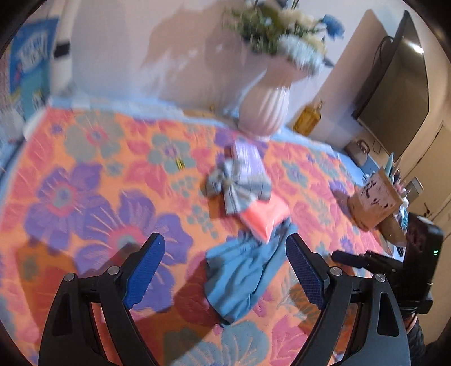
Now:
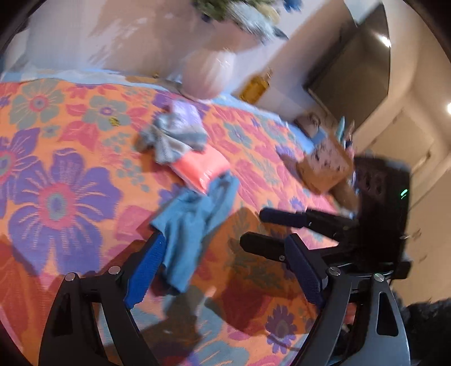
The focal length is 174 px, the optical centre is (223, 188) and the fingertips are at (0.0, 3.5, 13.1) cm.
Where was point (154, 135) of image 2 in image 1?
[222, 183]
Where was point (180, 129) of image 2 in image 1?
[247, 177]
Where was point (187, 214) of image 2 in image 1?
[247, 259]
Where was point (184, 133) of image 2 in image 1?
[251, 183]
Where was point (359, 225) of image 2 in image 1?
[402, 269]
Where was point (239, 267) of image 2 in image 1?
[290, 306]
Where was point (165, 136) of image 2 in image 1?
[233, 185]
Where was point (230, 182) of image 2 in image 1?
[289, 228]
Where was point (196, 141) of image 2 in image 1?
[263, 191]
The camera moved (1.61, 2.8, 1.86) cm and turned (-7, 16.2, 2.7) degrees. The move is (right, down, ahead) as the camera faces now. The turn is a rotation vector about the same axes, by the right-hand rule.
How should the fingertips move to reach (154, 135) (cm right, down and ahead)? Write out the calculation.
Match in image 1: (222, 183)
Lens distortion: too large to triangulate
Estimated depth ≈ 16.3 cm
Right of the camera ≈ -7.1 cm
Down from the camera ≈ -5.5 cm
Offset = (right, down, depth) − fingertips = (-7.1, -5.5, 16.3) − (0.0, 3.5, 13.1) = (-7.1, -9.0, 3.2) cm
Between the fingers? no
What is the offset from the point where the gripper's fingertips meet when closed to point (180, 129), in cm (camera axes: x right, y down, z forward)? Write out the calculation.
Match in image 1: (247, 177)
Lens distortion: too large to triangulate
Estimated depth ≈ 17.5 cm
Right of the camera ≈ -4.6 cm
Down from the camera ≈ -6.3 cm
Offset = (right, down, depth) − fingertips = (-4.6, -6.3, 17.5) − (0.0, 3.5, 13.1) = (-4.6, -9.8, 4.4) cm
Between the fingers? no
